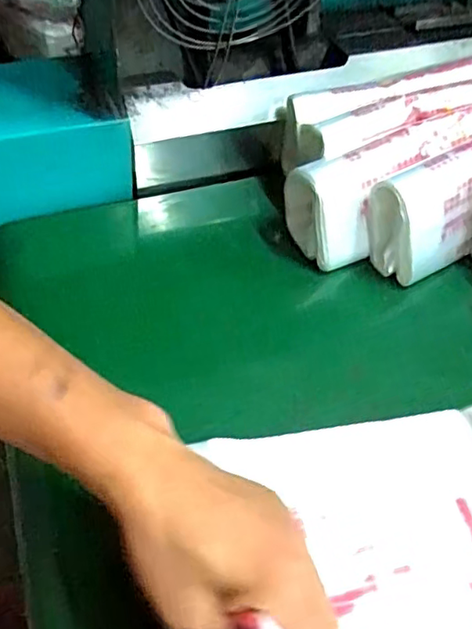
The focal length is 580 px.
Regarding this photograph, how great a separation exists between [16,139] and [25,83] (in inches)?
3.55

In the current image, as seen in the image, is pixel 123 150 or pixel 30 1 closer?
pixel 123 150

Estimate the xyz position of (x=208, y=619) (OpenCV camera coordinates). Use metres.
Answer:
(-0.012, 0.126, 0.249)

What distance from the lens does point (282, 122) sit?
0.551m

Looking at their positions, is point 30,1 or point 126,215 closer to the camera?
point 126,215

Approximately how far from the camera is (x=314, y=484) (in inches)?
14.39

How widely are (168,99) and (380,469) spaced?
0.358m

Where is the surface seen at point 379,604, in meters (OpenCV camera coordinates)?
(0.076, 0.154, 0.326)

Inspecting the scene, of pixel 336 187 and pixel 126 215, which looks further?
pixel 126 215

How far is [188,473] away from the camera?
26.8cm

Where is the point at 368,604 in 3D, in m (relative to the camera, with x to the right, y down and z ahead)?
(0.070, 0.154, 0.325)

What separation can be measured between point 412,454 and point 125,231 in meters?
0.332

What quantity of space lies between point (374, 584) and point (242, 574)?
12.3 cm

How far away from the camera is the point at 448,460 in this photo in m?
0.379

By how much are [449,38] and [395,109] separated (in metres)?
0.142

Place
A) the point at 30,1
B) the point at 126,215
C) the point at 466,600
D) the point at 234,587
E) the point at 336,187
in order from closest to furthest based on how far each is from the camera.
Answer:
the point at 234,587
the point at 466,600
the point at 336,187
the point at 126,215
the point at 30,1

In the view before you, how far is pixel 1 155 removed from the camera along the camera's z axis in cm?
46.9

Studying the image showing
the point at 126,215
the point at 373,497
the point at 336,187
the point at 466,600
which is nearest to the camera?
the point at 466,600

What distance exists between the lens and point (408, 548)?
346mm

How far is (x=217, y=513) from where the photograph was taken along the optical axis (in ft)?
0.850

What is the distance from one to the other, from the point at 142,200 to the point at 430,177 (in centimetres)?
25.6

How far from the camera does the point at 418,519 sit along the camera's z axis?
35.6 cm

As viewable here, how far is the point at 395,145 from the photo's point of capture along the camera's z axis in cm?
49.5
